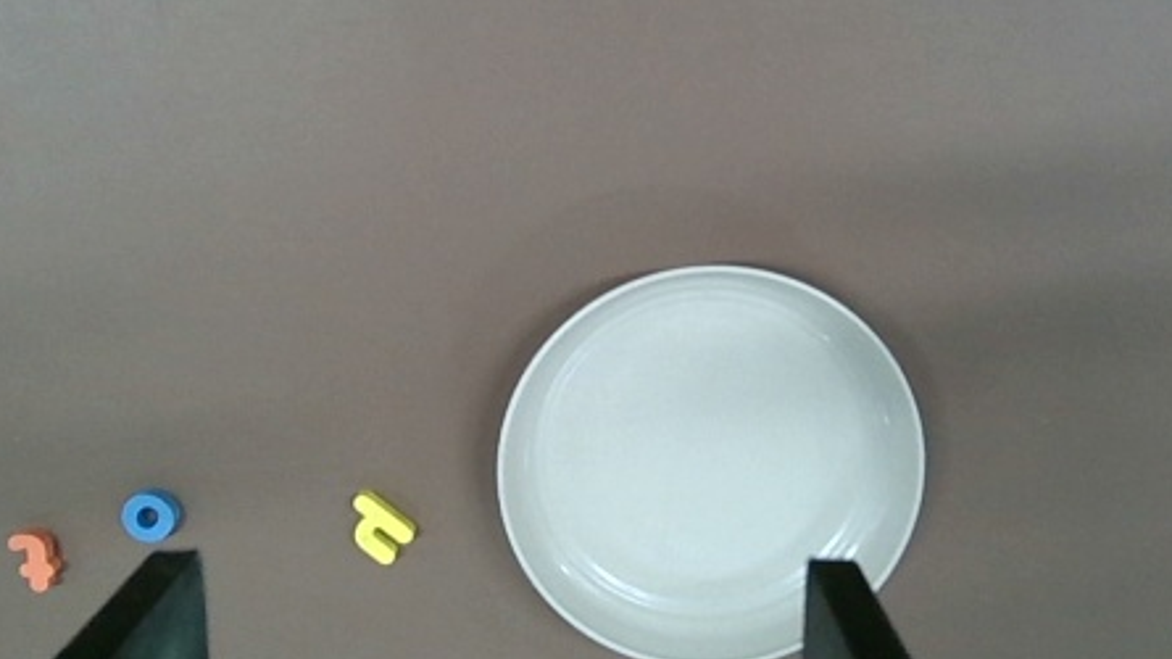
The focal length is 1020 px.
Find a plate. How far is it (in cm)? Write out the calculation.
Position in the image: (712, 430)
Opposite edges: (541, 594), (874, 335)
Apparent span = √((874 - 541)² + (594 - 335)²) = 422 px
Physical span ≈ 19.8 cm
Distance = focal length · physical span / apparent span = 1020 · 19.8 / 422 = 47.9 cm
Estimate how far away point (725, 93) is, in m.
0.467
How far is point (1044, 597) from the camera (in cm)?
50.4
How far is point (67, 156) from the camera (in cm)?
47.1
